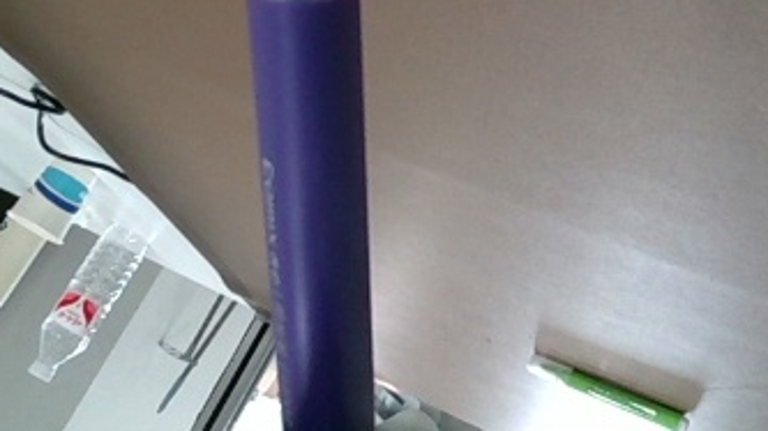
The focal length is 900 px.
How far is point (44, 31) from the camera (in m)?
0.61
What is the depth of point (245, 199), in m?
0.75
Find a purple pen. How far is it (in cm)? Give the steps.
Location: (310, 192)
Opposite edges: (256, 124), (362, 120)
Size in the image = √((362 − 256)² + (124 − 120)²) = 106 px
Actual size ≈ 1.5 cm
Distance from the camera = focal length × actual size / size in the image = 900 × 1.5 / 106 = 12.7 cm
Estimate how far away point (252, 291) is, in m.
1.11
